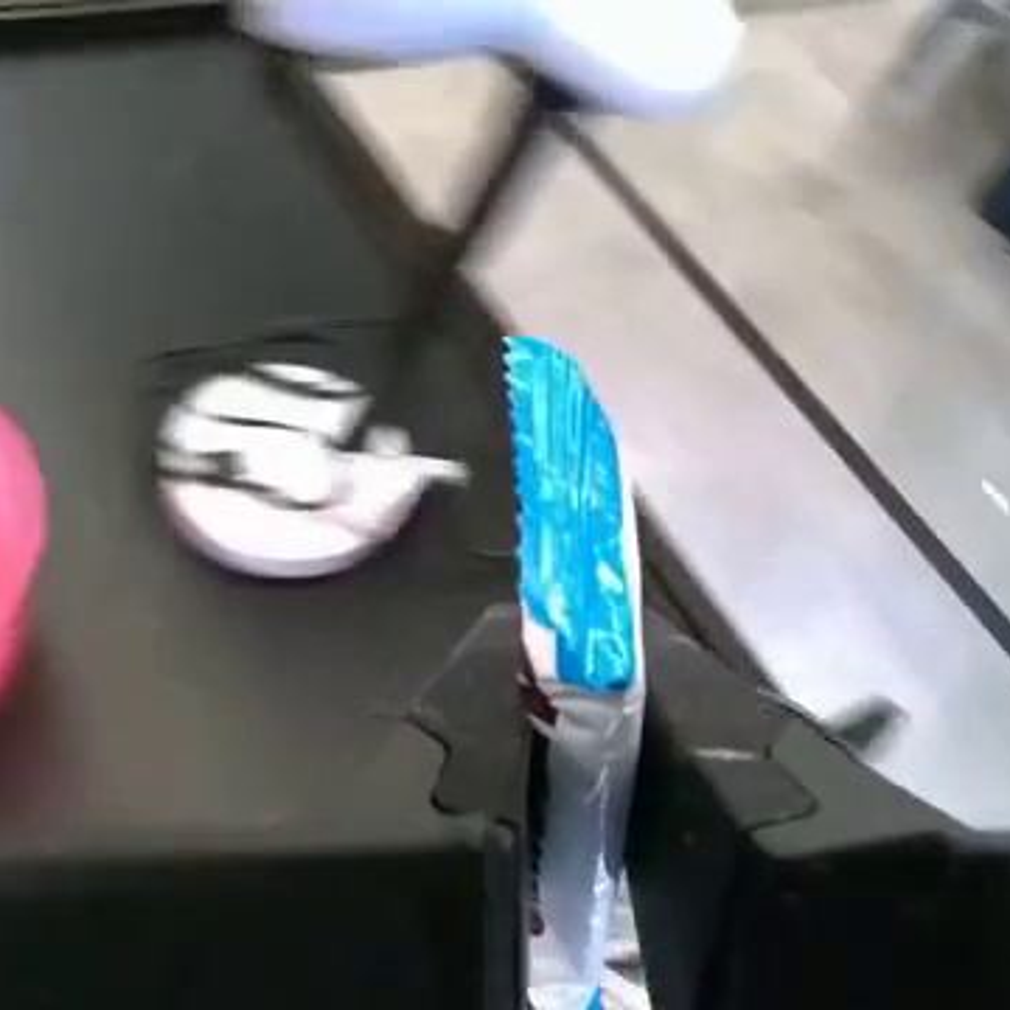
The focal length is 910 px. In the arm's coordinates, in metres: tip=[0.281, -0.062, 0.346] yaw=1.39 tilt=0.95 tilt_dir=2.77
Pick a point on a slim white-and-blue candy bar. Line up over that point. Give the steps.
Slim white-and-blue candy bar: at (570, 534)
Going straight down, the gripper lands at: (304, 956)
Error right in the picture ≈ -0.012 m, after correcting for the viewing angle (in raw pixels, the point is right of the landing spot)
Error up in the picture ≈ -0.003 m
Picture right, in the arm's axes = (cos(yaw), sin(yaw)) = (cos(1.39), sin(1.39)) = (0.180, 0.984)
Picture up, in the arm's axes = (-sin(yaw), cos(yaw)) = (-0.984, 0.180)
Move = error right · picture right + error up · picture up = -0.012 · (0.180, 0.984) + (-0.003) · (-0.984, 0.180) = (0.001, -0.012) m
Goal = tip + move = (0.281, -0.062) + (0.001, -0.012) = (0.282, -0.074) m
Length of the move = √(0.001² + (-0.012)²) = 0.012 m
Lined up to begin with (within 0.02 m)? 0.012 < 0.02, so yes
